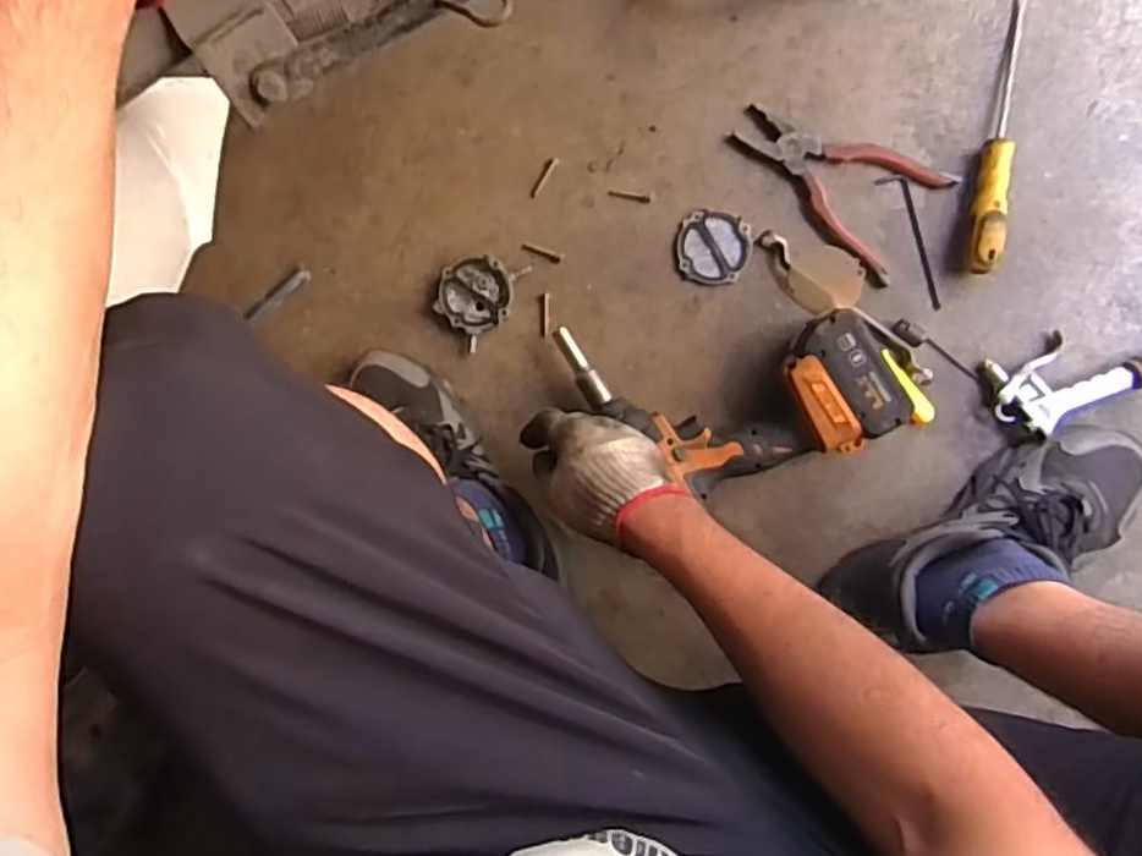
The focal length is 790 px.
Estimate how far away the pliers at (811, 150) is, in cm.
69.1
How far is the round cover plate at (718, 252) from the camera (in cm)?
70.4
